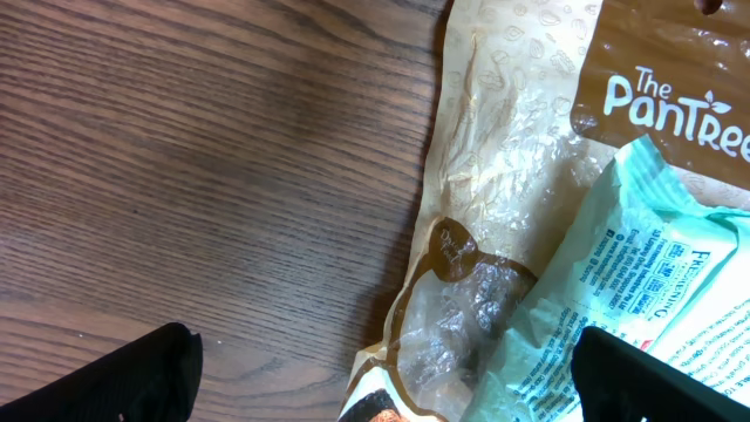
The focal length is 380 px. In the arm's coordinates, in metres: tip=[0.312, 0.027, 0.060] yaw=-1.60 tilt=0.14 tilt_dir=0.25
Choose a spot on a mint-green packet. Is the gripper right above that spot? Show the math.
Mint-green packet: at (652, 253)
Going straight down, the gripper lands at: (380, 240)
Gap right in the picture ≈ 0.066 m
Gap up in the picture ≈ 0.025 m (measured parallel to the ground, though from here the point appears below the landing spot)
Picture right, in the arm's axes = (cos(yaw), sin(yaw)) = (cos(-1.60), sin(-1.60)) = (-0.029, -1.000)
Picture up, in the arm's axes = (-sin(yaw), cos(yaw)) = (1.000, -0.029)
Move = gap right × picture right + gap up × picture up = 0.066 × (-0.029, -1.000) + 0.025 × (1.000, -0.029) = (0.023, -0.067) m
Goal = tip + move = (0.312, 0.027) + (0.023, -0.067) = (0.335, -0.040) m
Length of the move = √(0.023² + (-0.067)²) = 0.071 m
Lined up (within 0.02 m)? 0.071 ≥ 0.02, so no
